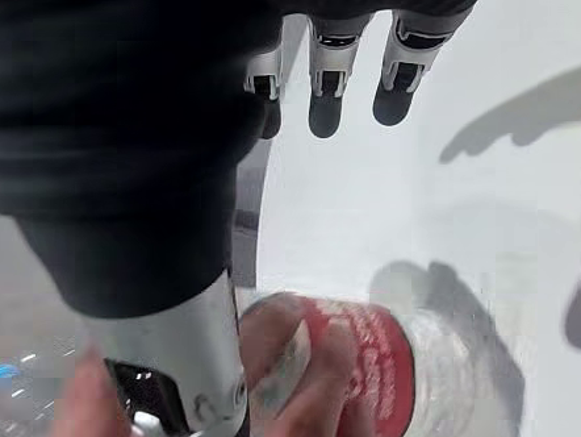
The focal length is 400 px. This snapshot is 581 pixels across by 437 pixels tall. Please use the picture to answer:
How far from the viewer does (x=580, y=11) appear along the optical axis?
14.5 centimetres

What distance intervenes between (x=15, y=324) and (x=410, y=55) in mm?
144

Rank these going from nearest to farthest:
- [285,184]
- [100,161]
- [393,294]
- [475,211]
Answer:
[100,161], [475,211], [393,294], [285,184]

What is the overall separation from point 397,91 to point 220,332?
4.19 inches

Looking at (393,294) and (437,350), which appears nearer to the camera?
(437,350)

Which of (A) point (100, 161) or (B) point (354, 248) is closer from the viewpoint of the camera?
(A) point (100, 161)

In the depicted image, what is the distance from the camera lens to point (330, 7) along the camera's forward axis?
0.249ft

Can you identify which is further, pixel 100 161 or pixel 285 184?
pixel 285 184

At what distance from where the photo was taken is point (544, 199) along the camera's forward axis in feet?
0.480

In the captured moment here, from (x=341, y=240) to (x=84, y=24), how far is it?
0.253m

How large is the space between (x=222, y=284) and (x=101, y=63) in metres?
0.034

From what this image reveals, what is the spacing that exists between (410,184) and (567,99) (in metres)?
0.087

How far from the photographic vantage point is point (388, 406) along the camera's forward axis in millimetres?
144

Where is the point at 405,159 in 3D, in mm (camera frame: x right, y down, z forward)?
(66, -34, 229)

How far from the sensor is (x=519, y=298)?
5.84 inches

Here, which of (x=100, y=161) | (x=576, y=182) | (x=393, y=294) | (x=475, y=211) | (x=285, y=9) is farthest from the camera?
(x=393, y=294)

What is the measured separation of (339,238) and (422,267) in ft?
0.295

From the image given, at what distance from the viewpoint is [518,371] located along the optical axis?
0.145 metres

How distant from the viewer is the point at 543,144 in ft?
0.492

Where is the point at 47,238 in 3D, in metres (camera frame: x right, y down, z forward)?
(-0.031, 0.003, 0.049)

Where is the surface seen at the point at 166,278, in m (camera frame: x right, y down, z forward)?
(-0.017, 0.008, 0.053)

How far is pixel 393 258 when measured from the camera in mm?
224

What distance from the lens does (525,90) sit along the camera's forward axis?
162 mm
